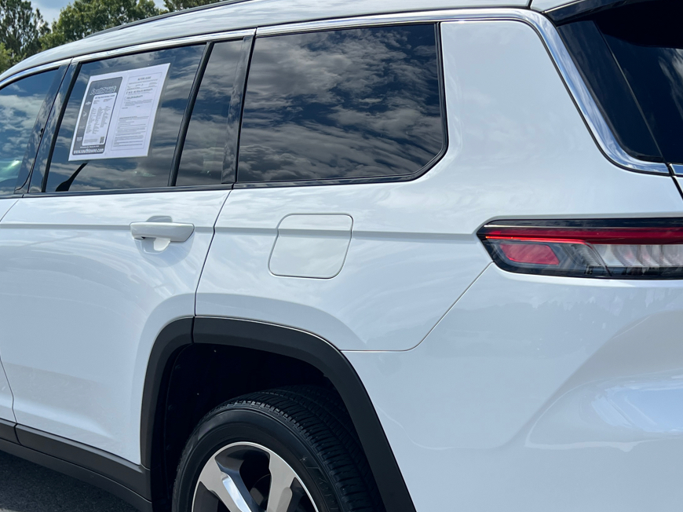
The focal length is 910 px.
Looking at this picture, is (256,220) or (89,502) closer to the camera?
(256,220)

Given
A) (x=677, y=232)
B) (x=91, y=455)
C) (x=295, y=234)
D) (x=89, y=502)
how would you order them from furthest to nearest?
(x=89, y=502)
(x=91, y=455)
(x=295, y=234)
(x=677, y=232)

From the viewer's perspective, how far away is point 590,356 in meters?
1.82

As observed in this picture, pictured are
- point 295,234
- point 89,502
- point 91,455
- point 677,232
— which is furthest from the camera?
point 89,502

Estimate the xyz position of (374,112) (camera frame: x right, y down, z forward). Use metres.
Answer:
(0.09, -0.37, 2.39)

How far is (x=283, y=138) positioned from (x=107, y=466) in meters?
1.28

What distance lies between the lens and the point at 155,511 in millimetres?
2877

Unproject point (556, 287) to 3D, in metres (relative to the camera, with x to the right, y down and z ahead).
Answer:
(0.45, 0.07, 1.88)

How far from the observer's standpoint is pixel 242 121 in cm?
273

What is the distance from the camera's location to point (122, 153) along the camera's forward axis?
3.11 meters

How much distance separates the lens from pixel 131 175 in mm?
3025

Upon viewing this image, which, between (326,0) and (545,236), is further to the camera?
(326,0)

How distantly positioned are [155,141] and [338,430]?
1203 millimetres

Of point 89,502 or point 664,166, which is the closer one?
point 664,166

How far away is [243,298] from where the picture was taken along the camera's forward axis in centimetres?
246

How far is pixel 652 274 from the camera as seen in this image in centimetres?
183

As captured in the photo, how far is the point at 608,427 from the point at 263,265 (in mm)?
1027

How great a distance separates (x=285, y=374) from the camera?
2.73 meters

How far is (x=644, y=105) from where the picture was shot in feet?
6.54

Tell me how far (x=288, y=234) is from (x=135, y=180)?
32.2 inches

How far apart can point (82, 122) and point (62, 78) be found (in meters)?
0.29

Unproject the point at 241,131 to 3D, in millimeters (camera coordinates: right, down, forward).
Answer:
(-292, -361, 2721)

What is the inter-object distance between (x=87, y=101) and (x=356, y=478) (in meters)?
1.84
